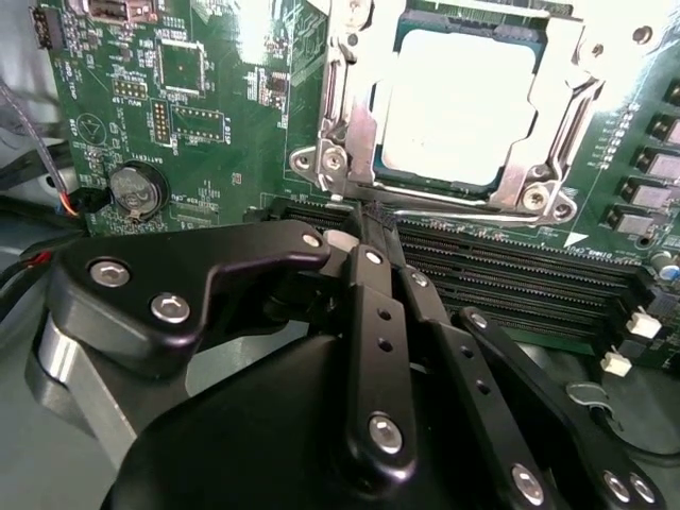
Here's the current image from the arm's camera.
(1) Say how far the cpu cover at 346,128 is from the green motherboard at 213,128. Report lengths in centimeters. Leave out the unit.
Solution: 5.1
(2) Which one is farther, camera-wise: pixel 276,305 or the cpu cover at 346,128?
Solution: cpu cover at 346,128
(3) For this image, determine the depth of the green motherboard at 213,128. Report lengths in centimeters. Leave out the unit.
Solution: 15.4
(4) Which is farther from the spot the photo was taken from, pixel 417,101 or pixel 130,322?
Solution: pixel 417,101
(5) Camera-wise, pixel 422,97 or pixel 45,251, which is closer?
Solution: pixel 422,97
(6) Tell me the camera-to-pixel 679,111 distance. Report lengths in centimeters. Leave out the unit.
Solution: 12.4
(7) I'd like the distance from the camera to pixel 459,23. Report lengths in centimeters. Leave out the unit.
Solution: 12.0
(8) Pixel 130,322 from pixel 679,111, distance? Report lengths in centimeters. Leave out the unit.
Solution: 15.6
